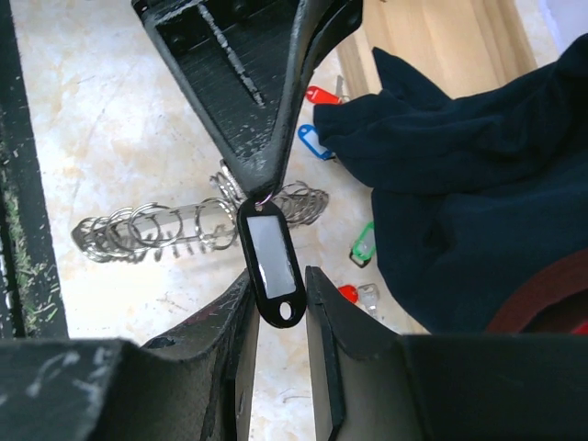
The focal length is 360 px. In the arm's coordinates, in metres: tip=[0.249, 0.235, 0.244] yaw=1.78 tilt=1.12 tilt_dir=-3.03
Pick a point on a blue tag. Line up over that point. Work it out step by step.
Blue tag: at (307, 132)
Where the gripper would land: (284, 272)
Gap right in the picture ~ 0.070 m
Gap up in the picture ~ 0.186 m
Picture right, in the arm's axes = (cos(yaw), sin(yaw)) = (cos(1.78), sin(1.78)) = (-0.208, 0.978)
Picture up, in the arm's axes = (-sin(yaw), cos(yaw)) = (-0.978, -0.208)
Move = gap right * picture right + gap up * picture up = 0.070 * (-0.208, 0.978) + 0.186 * (-0.978, -0.208) = (-0.196, 0.030) m
Target = tip + move = (0.249, 0.235) + (-0.196, 0.030) = (0.053, 0.265) m
Distance to move = sqrt((-0.196)**2 + 0.030**2) = 0.198 m
Lined up before moving (within 0.02 m)? 0.198 >= 0.02, so no
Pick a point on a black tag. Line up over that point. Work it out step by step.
Black tag: at (266, 241)
Where the gripper would land: (284, 272)
Gap right in the picture ~ -0.010 m
Gap up in the picture ~ 0.008 m
Picture right, in the arm's axes = (cos(yaw), sin(yaw)) = (cos(1.78), sin(1.78)) = (-0.208, 0.978)
Picture up, in the arm's axes = (-sin(yaw), cos(yaw)) = (-0.978, -0.208)
Move = gap right * picture right + gap up * picture up = -0.010 * (-0.208, 0.978) + 0.008 * (-0.978, -0.208) = (-0.006, -0.011) m
Target = tip + move = (0.249, 0.235) + (-0.006, -0.011) = (0.243, 0.224) m
Distance to move = sqrt((-0.006)**2 + (-0.011)**2) = 0.013 m
Lined up before moving (within 0.02 m)? 0.013 < 0.02, so yes
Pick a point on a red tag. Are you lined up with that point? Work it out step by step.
Red tag: at (317, 96)
Where the gripper would land: (284, 272)
Gap right in the picture ~ 0.083 m
Gap up in the picture ~ 0.237 m
Picture right, in the arm's axes = (cos(yaw), sin(yaw)) = (cos(1.78), sin(1.78)) = (-0.208, 0.978)
Picture up, in the arm's axes = (-sin(yaw), cos(yaw)) = (-0.978, -0.208)
Move = gap right * picture right + gap up * picture up = 0.083 * (-0.208, 0.978) + 0.237 * (-0.978, -0.208) = (-0.249, 0.032) m
Target = tip + move = (0.249, 0.235) + (-0.249, 0.032) = (0.000, 0.267) m
Distance to move = sqrt((-0.249)**2 + 0.032**2) = 0.251 m
Lined up (within 0.02 m)? 0.251 >= 0.02, so no
